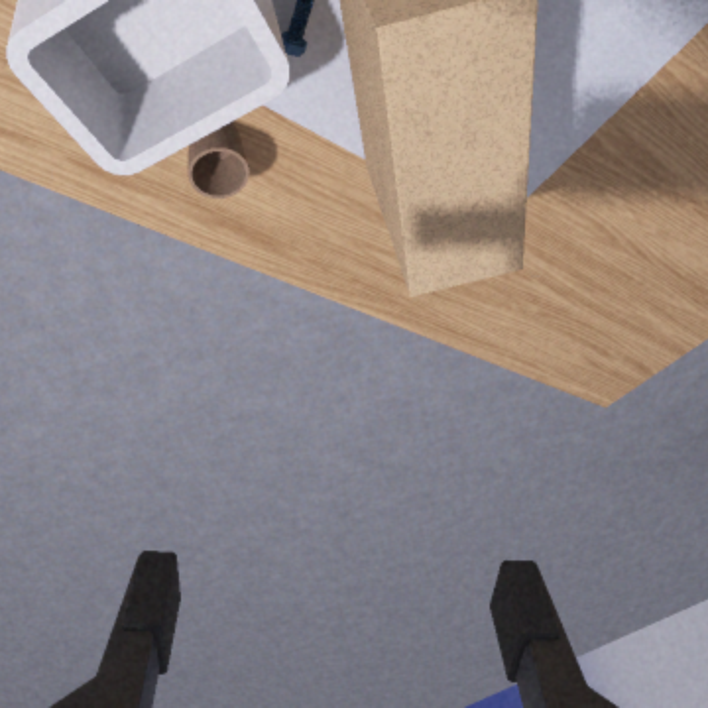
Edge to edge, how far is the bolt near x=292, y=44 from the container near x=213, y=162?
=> 1.9 inches
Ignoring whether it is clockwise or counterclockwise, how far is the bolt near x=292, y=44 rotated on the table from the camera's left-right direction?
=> 69 deg
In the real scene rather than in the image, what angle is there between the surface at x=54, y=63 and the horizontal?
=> 90 deg
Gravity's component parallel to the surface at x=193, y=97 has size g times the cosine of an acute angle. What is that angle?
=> 0 deg
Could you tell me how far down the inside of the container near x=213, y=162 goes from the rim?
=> 1.1 inches
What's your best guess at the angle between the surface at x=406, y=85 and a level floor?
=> 0 deg
